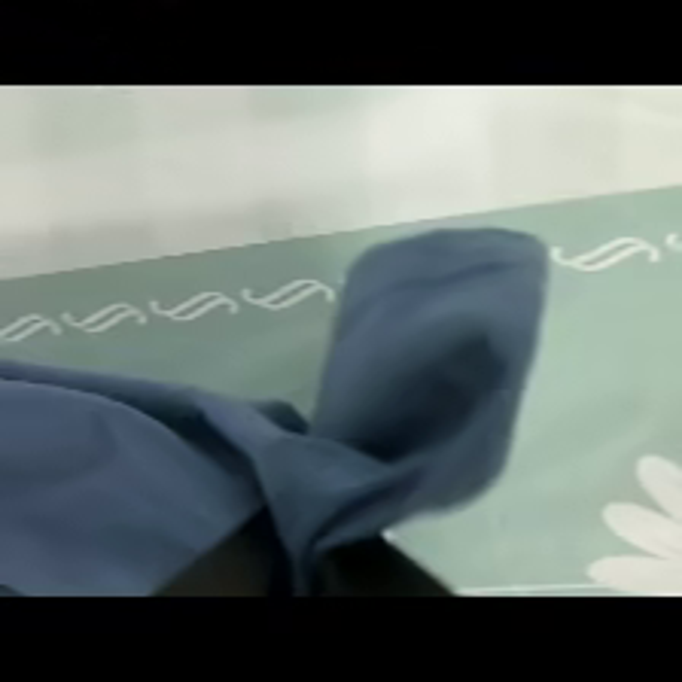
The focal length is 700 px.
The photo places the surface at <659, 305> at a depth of 24.0 centimeters.
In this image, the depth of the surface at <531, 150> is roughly 23.9 centimeters.
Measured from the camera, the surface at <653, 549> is 25.4 centimeters away.
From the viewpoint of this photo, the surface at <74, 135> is 26.3 centimeters away.
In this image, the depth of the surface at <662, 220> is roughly 23.5 centimeters.
